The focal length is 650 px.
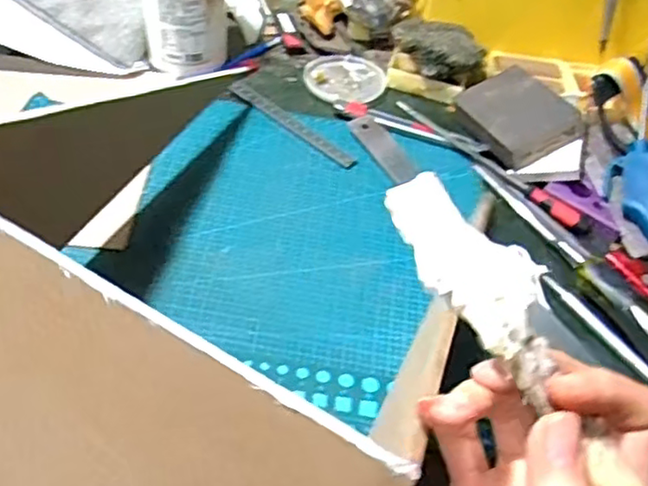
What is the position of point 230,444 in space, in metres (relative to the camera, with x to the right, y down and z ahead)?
(-0.035, 0.075, 0.242)

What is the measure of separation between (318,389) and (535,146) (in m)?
0.29

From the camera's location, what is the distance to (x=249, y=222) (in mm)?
507

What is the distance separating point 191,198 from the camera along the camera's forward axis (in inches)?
20.37

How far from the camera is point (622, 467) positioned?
0.712 ft

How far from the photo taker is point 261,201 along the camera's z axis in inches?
20.61

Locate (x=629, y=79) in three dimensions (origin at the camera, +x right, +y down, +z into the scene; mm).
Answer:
(267, -143, 577)

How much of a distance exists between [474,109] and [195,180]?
25.4 cm

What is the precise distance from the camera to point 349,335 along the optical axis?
44.8cm

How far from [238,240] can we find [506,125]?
24.6cm

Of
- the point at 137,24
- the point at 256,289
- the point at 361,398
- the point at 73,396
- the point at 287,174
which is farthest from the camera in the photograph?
the point at 137,24

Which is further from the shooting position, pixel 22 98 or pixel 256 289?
pixel 22 98

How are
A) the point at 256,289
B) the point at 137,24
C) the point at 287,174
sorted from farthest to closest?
1. the point at 137,24
2. the point at 287,174
3. the point at 256,289

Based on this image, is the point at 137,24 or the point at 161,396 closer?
the point at 161,396

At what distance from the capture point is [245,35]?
0.67 metres

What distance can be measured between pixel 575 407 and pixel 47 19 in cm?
56.3

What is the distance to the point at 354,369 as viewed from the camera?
1.412 ft

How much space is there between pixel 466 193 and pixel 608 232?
0.12 meters

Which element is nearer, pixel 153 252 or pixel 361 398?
pixel 361 398

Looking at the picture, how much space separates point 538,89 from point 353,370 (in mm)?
313

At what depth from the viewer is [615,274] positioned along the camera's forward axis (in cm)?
48.6

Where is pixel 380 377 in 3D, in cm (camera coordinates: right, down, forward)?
(3.7, 8.8, 42.7)

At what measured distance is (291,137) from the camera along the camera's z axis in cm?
57.3
